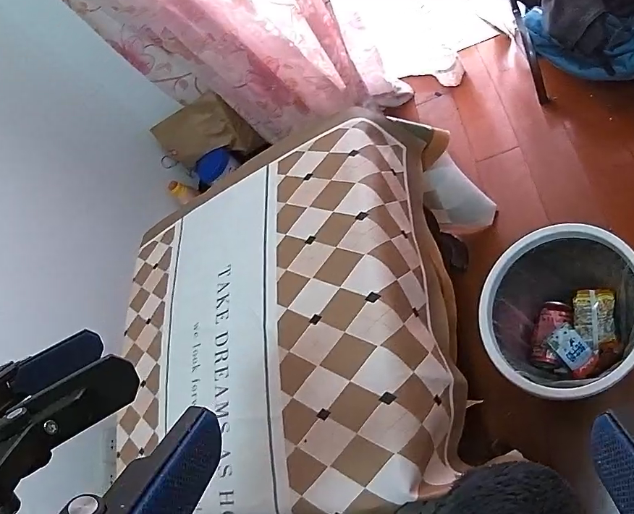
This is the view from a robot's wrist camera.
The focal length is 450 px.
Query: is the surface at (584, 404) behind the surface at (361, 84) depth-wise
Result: no
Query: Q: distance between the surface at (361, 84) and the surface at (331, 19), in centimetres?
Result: 24.4 cm
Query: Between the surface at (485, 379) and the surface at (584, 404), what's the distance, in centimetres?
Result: 20.9 cm
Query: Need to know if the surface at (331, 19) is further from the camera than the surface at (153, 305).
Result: yes
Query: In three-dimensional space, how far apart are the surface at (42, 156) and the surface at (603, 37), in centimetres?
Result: 148.2 cm
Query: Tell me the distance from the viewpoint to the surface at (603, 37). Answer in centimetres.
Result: 76.4 cm
